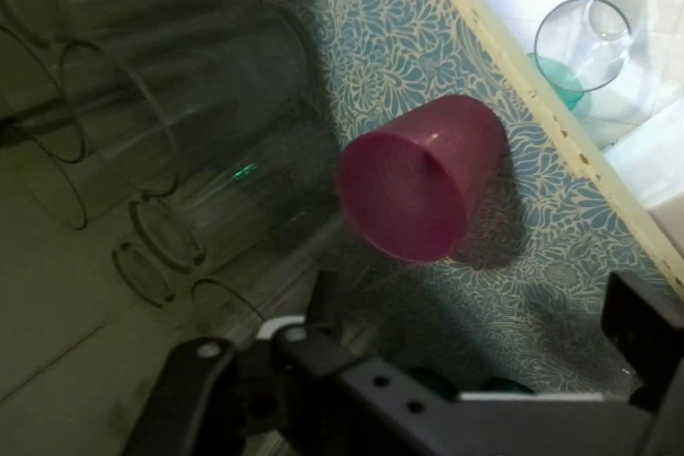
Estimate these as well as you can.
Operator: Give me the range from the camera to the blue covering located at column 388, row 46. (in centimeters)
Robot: approx. 30.2 centimeters
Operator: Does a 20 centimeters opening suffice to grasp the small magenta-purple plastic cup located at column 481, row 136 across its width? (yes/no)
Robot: yes
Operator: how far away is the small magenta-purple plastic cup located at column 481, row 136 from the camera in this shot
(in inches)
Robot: approx. 10.4 inches
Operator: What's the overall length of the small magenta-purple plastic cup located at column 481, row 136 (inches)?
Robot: approx. 4.0 inches
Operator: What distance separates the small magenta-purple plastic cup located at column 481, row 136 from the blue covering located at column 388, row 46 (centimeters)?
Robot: approx. 9.0 centimeters
